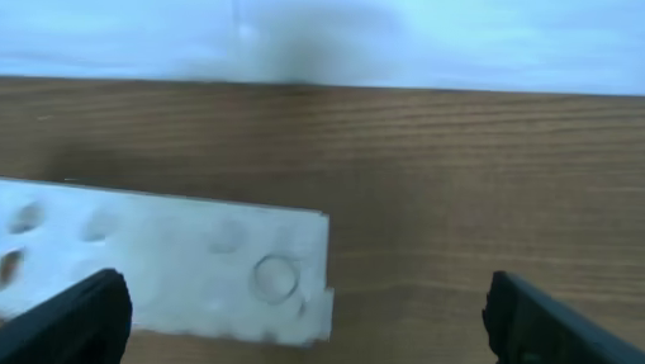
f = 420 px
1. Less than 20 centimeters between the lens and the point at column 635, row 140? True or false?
false
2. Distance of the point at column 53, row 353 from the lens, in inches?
2.7 inches
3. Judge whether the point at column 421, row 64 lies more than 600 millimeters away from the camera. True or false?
false
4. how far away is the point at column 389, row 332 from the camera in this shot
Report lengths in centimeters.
26.7 centimeters
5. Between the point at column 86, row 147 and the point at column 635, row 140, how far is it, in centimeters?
43.8 centimeters
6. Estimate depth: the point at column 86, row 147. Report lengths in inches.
11.7 inches
